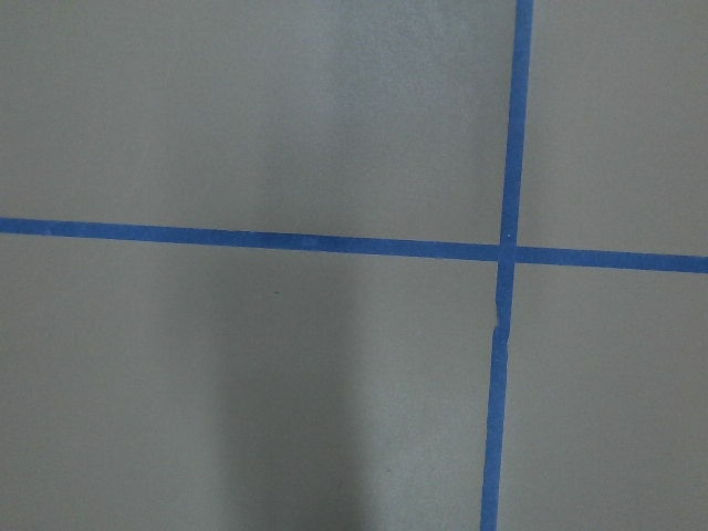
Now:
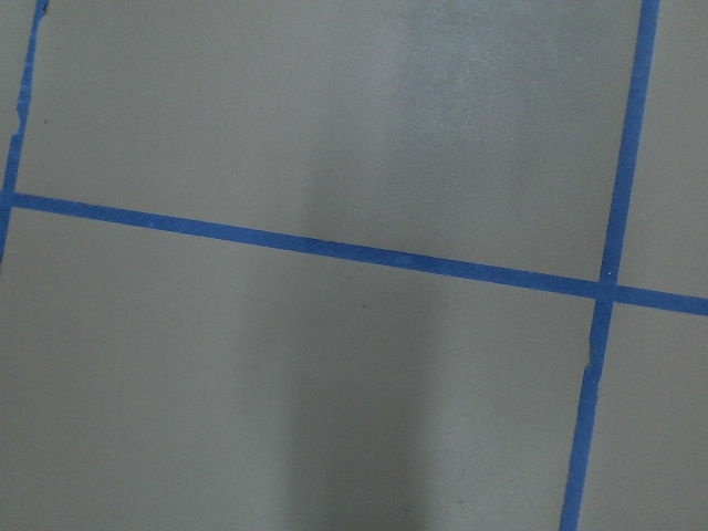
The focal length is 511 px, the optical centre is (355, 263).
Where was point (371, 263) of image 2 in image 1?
[279, 249]
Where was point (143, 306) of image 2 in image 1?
[50, 317]
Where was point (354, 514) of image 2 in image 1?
[289, 496]
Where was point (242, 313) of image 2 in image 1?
[155, 312]
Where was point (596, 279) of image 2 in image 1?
[497, 242]
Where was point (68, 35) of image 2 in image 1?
out of view
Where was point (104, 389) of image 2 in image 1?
[21, 405]
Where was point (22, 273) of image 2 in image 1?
out of view
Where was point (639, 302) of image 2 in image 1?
[539, 261]
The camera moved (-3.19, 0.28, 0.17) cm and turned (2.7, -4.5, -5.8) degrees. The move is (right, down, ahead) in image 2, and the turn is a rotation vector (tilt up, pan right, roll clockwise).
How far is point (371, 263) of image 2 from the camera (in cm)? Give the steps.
Match in image 1: (279, 249)
Lens distortion: small
Without the rotation = (279, 249) rotated by (-2.7, 4.5, 5.8) degrees = (320, 268)
Shift in x = 320 - 371 = -51 px
Pixels from centre = 320 - 355 = -35 px
Depth = (focal length * move right - pixels from centre * move ahead) / shift = (511 * (-3.19) - (-35) * 0.17) / (-51) = (-1630.09 - (-5.95)) / (-51) = -1624.14 / (-51) = 31.8 cm
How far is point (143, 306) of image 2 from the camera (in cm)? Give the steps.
Match in image 1: (50, 317)
Lens distortion: small
Without the rotation = (50, 317) rotated by (-2.7, 4.5, 5.8) degrees = (96, 311)
Shift in x = 96 - 143 = -47 px
Pixels from centre = 96 - 355 = -259 px
Depth = (focal length * move right - pixels from centre * move ahead) / shift = (511 * (-3.19) - (-259) * 0.17) / (-47) = (-1630.09 - (-44.03)) / (-47) = -1586.06 / (-47) = 33.7 cm
